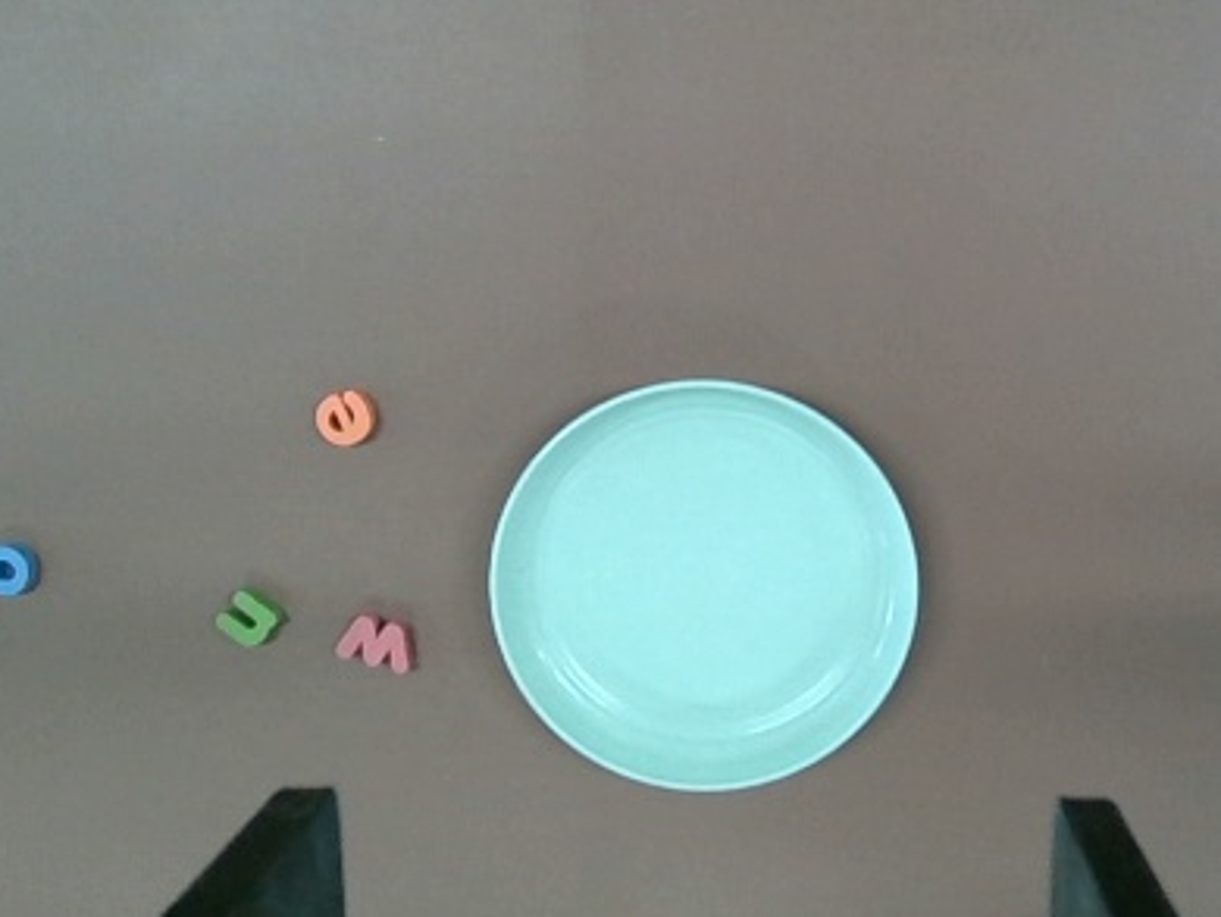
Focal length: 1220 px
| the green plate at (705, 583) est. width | 200 millimeters |
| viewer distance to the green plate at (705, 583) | 583 millimeters |
